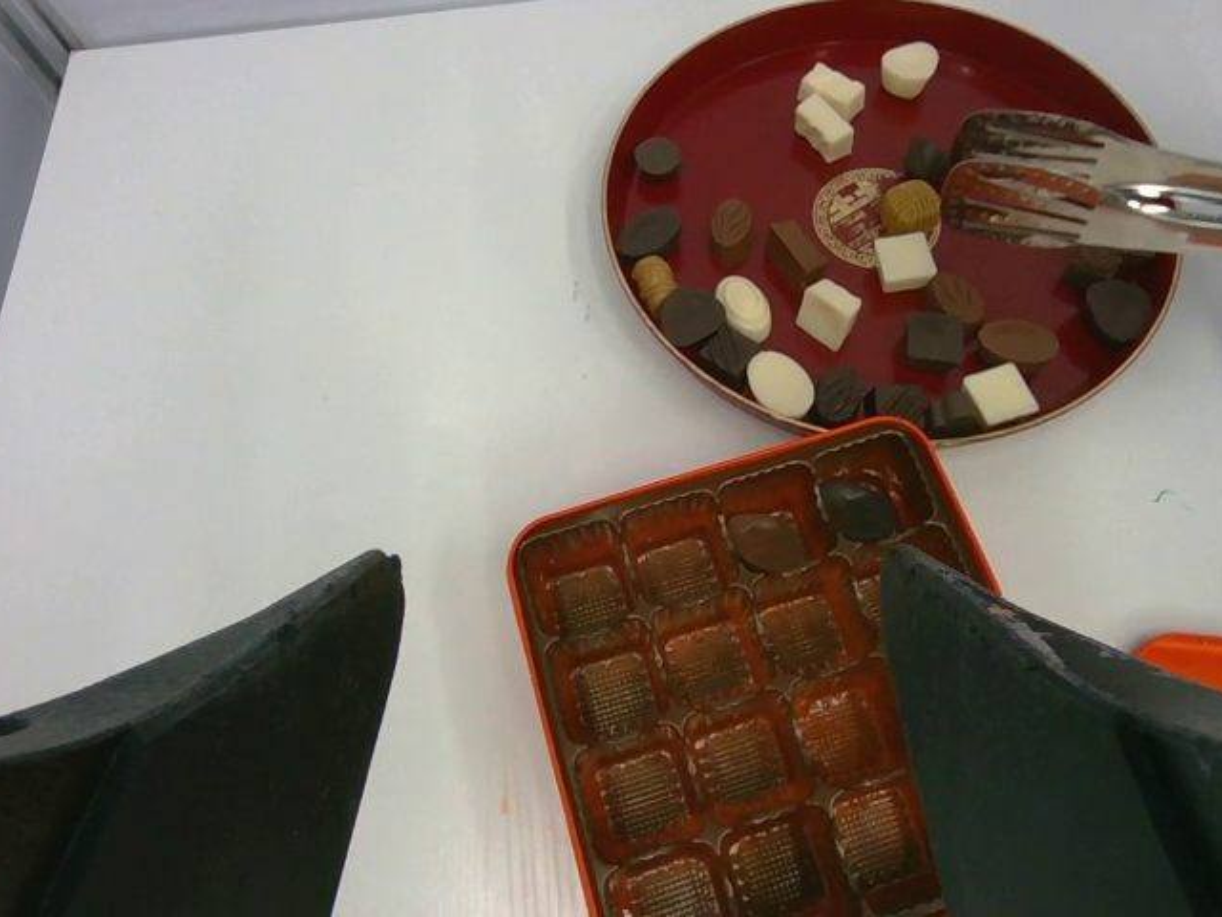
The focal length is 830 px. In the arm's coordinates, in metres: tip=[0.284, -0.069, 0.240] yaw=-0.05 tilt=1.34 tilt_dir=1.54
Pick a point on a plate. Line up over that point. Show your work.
Plate: pixel (716, 104)
Going straight down, the gripper lands at: (673, 735)
Error right in the image: about 0.033 m
Error up in the image: about 0.360 m
Image right, in the arm's axes = (cos(yaw), sin(yaw)) = (cos(-0.05), sin(-0.05)) = (0.999, -0.050)
Image up, in the arm's axes = (-sin(yaw), cos(yaw)) = (0.050, 0.999)
Move = error right * image right + error up * image up = 0.033 * (0.999, -0.050) + 0.360 * (0.050, 0.999) = (0.051, 0.358) m
New position = tip + move = (0.284, -0.069) + (0.051, 0.358) = (0.335, 0.289) m
Length of the move = sqrt(0.051^2 + 0.358^2) = 0.362 m
Lined up before the move (within 0.02 m)? 0.362 >= 0.02, so no
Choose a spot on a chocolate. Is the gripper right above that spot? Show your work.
Chocolate: pixel (650, 237)
Going straight down, the gripper lands at: (673, 735)
Error right in the image: about -0.007 m
Error up in the image: about 0.251 m
Image right, in the arm's axes = (cos(yaw), sin(yaw)) = (cos(-0.05), sin(-0.05)) = (0.999, -0.050)
Image up, in the arm's axes = (-sin(yaw), cos(yaw)) = (0.050, 0.999)
Move = error right * image right + error up * image up = -0.007 * (0.999, -0.050) + 0.251 * (0.050, 0.999) = (0.006, 0.251) m
New position = tip + move = (0.284, -0.069) + (0.006, 0.251) = (0.290, 0.182) m
Length of the move = sqrt(0.006^2 + 0.251^2) = 0.251 m
Lined up (within 0.02 m)? 0.251 >= 0.02, so no
